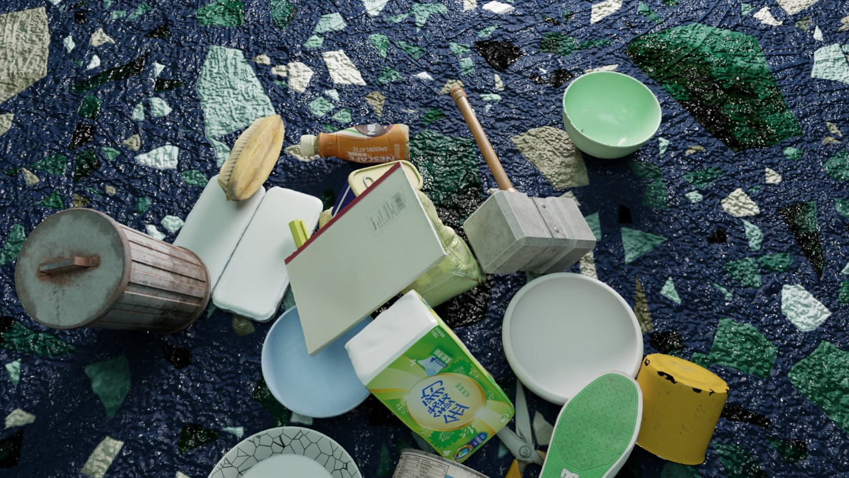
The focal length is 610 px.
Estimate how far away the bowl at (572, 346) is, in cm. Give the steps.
Opposite edges: (502, 341), (643, 341)
Actual span parallel to the image plane ≈ 18.3 cm
Apparent span = 643 - 502 = 141 px
Depth = focal length × actual span / apparent span = 610 × 18.3 / 141 = 79.2 cm
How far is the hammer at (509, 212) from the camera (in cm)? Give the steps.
Opposite edges: (450, 92), (596, 240)
Actual span parallel to the image plane ≈ 29.7 cm
Apparent span = √((596 - 450)² + (240 - 92)²) = 208 px
Depth = focal length × actual span / apparent span = 610 × 29.7 / 208 = 87.1 cm
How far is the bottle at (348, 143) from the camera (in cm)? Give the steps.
Opposite edges: (288, 149), (409, 149)
Actual span parallel to the image plane ≈ 18.7 cm
Apparent span = 409 - 288 = 121 px
Depth = focal length × actual span / apparent span = 610 × 18.7 / 121 = 94.3 cm
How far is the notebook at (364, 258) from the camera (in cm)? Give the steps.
Opposite edges: (297, 309), (422, 205)
Actual span parallel to the image plane ≈ 19.4 cm
Apparent span = √((422 - 297)² + (309 - 205)²) = 163 px
Depth = focal length × actual span / apparent span = 610 × 19.4 / 163 = 72.6 cm
